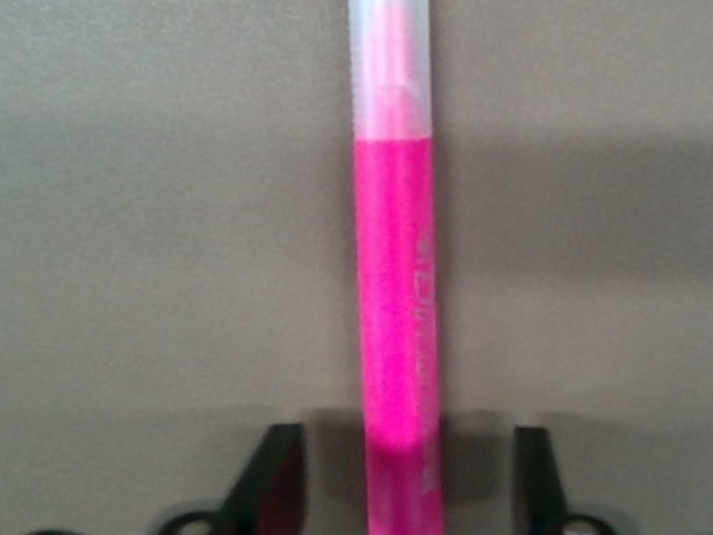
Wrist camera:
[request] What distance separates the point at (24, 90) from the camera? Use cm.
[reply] Approximately 16.4 centimeters.
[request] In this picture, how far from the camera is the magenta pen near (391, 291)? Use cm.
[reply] It's about 14.8 centimeters away.
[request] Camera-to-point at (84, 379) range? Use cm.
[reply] Roughly 17.8 centimeters from the viewpoint.
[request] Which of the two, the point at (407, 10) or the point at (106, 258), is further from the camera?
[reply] My answer is the point at (106, 258).
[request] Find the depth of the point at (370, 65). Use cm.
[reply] That's 14.2 centimeters.
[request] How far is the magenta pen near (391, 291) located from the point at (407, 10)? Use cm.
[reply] The distance is about 5.4 centimeters.
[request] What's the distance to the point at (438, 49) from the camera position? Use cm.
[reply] The depth is 14.9 centimeters.
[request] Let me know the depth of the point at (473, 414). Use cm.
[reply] Roughly 16.7 centimeters.
